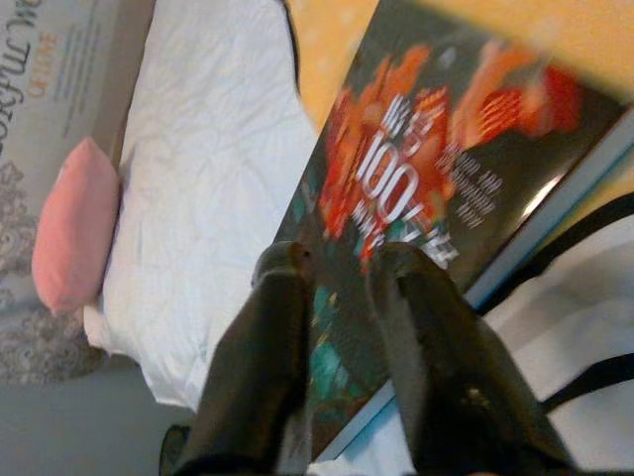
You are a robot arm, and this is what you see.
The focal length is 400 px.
How wide is the pink pillow located at column 77, row 218, so I know how far to open the claw? In cm, please. A rough figure will do. Answer: 17
wondering how long the pink pillow located at column 77, row 218 is
In cm, please. A rough figure will do. Answer: 37
I want the one farther from the camera, the pink pillow located at column 77, row 218 or the book located at column 461, row 143. Answer: pink pillow
